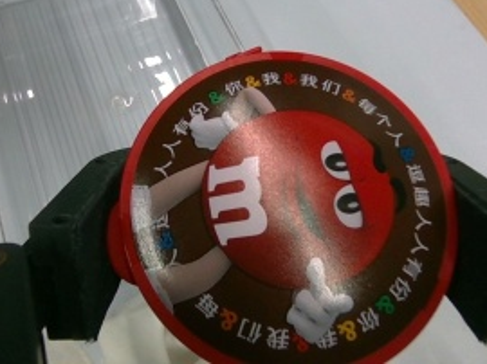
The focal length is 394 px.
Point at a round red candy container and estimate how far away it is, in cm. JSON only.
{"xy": [289, 209], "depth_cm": 7.9}
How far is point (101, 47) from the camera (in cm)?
31.9
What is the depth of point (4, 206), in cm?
26.4
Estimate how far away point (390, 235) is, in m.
0.08
